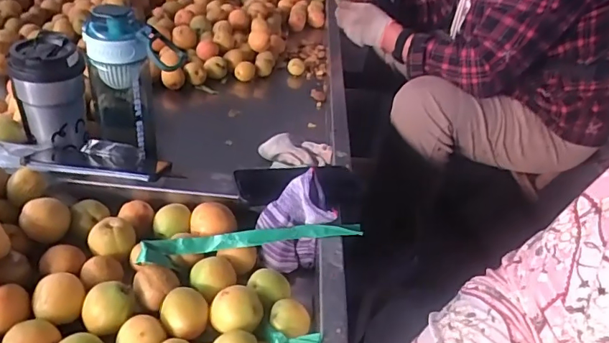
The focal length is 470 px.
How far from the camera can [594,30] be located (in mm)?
934

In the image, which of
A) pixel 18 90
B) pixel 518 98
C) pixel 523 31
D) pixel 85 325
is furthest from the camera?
pixel 518 98

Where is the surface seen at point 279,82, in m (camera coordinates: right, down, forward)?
(-0.059, -0.204, 1.084)

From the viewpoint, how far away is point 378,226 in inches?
45.02

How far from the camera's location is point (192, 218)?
568 mm

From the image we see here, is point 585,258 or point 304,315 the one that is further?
point 304,315

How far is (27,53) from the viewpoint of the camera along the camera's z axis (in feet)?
1.885

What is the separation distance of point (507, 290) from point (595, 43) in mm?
828

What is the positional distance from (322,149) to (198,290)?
12.96 inches

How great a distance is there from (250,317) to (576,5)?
32.61 inches

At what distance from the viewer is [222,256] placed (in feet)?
1.743

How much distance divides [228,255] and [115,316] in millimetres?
135

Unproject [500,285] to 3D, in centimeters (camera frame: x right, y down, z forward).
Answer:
(13.9, 8.1, 33.8)

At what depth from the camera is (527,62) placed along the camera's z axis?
36.02 inches

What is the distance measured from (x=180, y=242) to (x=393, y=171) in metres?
0.665

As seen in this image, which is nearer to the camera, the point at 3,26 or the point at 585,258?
the point at 585,258

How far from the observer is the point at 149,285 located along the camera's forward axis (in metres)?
0.484

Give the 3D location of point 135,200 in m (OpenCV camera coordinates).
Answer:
(-0.210, 0.037, 0.580)

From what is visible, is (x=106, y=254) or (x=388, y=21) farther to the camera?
(x=388, y=21)

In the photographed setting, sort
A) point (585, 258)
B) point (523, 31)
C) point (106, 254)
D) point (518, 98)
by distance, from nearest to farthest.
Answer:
point (585, 258), point (106, 254), point (523, 31), point (518, 98)

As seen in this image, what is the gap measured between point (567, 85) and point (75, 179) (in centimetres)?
93.8

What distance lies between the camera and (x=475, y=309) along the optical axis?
32.9 cm

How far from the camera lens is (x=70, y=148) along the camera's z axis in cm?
64.7
